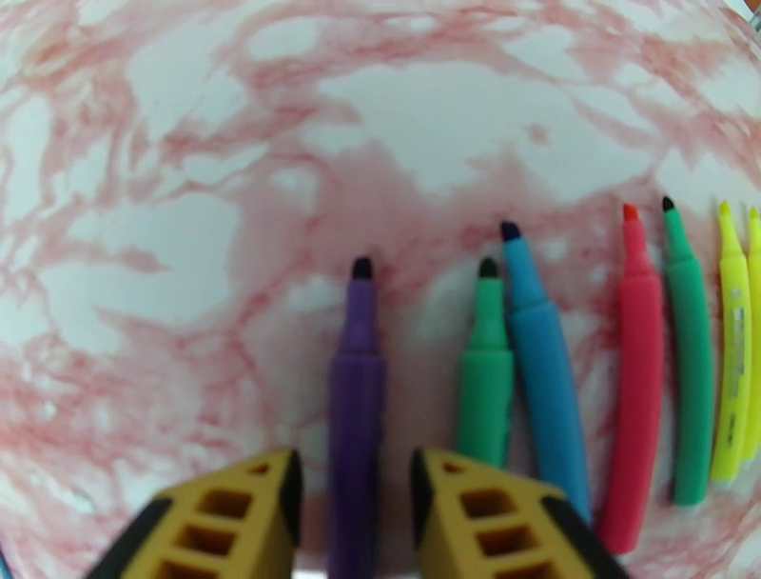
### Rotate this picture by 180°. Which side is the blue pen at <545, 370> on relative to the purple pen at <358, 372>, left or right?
Left.

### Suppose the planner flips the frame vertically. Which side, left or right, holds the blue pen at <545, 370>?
Right.

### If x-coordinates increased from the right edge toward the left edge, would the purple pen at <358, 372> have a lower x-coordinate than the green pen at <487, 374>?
No.

